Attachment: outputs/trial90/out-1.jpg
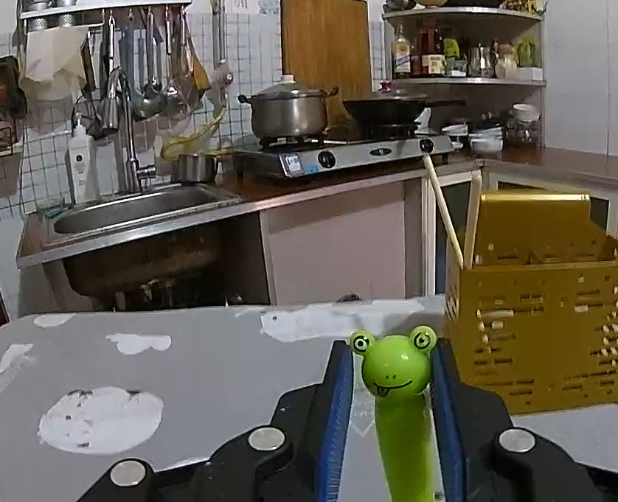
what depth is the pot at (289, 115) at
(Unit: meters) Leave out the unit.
1.36
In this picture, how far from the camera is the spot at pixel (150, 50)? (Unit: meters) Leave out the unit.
1.38
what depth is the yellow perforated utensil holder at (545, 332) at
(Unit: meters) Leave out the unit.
0.30
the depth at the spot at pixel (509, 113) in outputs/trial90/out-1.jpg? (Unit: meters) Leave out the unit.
2.00
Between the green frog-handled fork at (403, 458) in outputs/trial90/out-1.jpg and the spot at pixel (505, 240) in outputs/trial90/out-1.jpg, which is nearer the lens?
green frog-handled fork at (403, 458) in outputs/trial90/out-1.jpg
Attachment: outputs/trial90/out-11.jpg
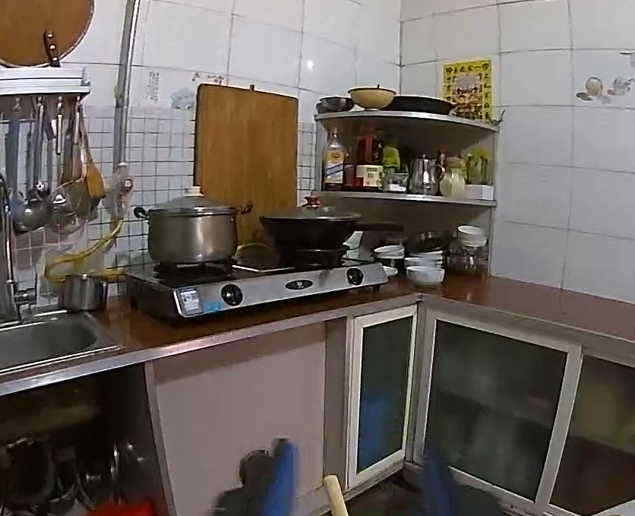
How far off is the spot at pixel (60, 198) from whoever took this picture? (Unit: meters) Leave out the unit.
1.19
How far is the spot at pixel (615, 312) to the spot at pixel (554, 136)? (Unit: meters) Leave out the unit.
0.75
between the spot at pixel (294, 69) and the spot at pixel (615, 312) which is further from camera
spot at pixel (294, 69)
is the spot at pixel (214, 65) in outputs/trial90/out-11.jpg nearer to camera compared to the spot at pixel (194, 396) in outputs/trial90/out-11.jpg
no
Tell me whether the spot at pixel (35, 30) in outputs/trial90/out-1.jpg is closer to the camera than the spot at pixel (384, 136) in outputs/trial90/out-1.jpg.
yes
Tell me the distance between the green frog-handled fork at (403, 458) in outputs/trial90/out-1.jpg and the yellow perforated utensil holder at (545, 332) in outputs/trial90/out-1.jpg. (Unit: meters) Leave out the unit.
0.24
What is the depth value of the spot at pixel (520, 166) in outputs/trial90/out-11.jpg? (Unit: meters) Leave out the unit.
1.80
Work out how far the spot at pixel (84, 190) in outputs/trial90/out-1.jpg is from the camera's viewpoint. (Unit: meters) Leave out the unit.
1.36
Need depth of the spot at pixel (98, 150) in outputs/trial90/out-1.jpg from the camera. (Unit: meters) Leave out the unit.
1.40
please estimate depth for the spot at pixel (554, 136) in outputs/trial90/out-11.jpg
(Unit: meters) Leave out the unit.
1.67
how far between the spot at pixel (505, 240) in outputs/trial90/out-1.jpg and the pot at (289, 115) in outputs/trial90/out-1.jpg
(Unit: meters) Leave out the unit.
1.10
